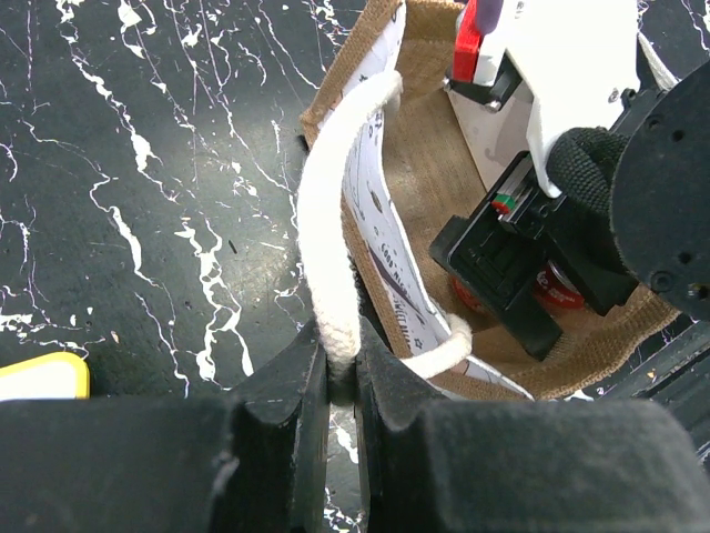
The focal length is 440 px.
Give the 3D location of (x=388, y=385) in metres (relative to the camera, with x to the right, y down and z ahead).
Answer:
(0.008, 0.023, 0.086)

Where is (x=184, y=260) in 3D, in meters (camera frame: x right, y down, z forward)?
(-0.115, -0.007, 0.308)

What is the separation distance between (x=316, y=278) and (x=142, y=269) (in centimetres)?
24.1

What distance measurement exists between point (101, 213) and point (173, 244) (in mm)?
53

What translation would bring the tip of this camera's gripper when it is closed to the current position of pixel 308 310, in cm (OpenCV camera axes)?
(-2.6, 1.1, 17.2)

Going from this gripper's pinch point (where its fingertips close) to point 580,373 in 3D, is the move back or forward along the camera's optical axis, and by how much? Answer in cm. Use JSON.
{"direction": "forward", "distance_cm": 5.6}

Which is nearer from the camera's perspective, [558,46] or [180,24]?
[558,46]

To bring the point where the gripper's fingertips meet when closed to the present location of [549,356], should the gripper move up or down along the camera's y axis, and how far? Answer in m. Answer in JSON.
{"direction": "down", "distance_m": 0.026}

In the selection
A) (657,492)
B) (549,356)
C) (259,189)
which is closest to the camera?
(657,492)

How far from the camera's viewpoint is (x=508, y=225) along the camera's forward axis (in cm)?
17.8

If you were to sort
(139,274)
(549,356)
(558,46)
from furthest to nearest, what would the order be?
(139,274)
(549,356)
(558,46)

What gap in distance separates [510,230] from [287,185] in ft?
0.64

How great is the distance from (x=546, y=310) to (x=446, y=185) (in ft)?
0.54

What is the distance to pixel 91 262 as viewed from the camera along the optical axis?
29.5 centimetres

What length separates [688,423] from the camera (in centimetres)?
37.8

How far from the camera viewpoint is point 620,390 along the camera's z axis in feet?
1.21

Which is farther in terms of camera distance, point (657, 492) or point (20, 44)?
point (20, 44)

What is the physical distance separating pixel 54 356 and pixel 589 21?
31.0 centimetres

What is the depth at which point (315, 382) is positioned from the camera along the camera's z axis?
3.68 inches

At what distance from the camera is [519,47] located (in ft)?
0.47

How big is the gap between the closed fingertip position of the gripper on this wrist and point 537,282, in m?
0.12

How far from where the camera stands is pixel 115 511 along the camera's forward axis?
0.03 m

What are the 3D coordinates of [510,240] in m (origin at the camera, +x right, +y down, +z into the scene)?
(0.072, -0.013, 0.190)

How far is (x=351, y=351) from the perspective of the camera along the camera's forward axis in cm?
10.8

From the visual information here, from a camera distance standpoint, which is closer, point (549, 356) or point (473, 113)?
point (549, 356)

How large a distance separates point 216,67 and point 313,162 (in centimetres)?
27.5

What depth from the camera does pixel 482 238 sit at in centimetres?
18.5
